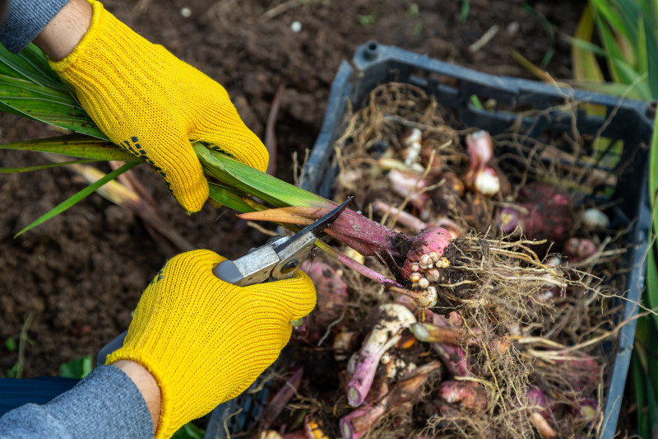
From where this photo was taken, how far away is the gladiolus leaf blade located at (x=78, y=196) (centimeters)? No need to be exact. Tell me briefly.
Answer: Looks like 49 cm.
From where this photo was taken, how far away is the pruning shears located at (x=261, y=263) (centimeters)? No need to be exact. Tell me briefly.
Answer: Looks like 42 cm.
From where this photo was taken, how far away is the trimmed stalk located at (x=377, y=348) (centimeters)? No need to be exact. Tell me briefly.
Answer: Looks like 48 cm.
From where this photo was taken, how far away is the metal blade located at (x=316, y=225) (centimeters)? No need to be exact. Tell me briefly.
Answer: Looks like 43 cm.
